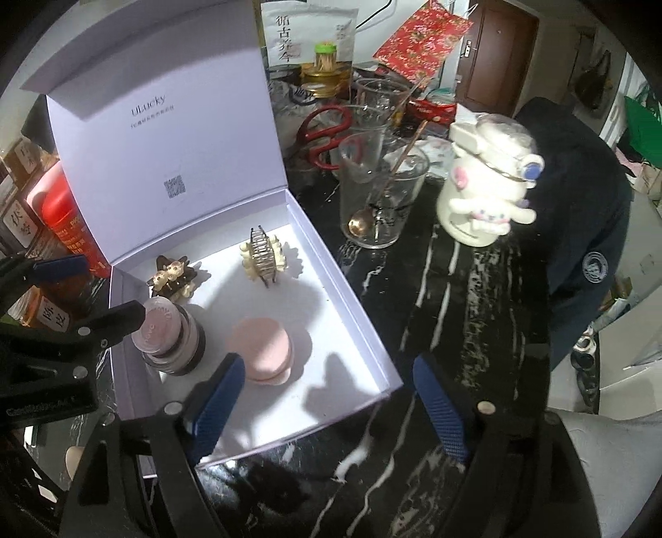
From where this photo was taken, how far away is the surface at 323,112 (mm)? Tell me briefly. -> The surface at 323,112 lies at roughly 250 mm from the camera.
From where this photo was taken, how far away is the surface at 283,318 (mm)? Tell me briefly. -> The surface at 283,318 lies at roughly 246 mm from the camera.
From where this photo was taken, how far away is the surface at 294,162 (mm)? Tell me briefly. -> The surface at 294,162 lies at roughly 291 mm from the camera.
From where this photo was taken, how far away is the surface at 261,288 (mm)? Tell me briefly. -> The surface at 261,288 lies at roughly 262 mm from the camera.
